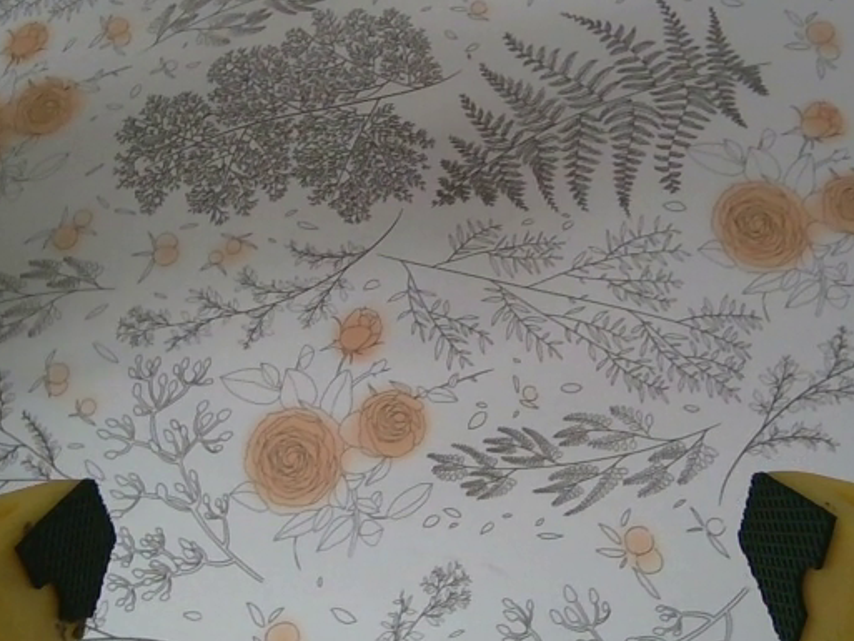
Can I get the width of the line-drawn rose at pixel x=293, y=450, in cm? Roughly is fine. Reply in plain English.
The line-drawn rose at pixel x=293, y=450 is approximately 4 cm in width.

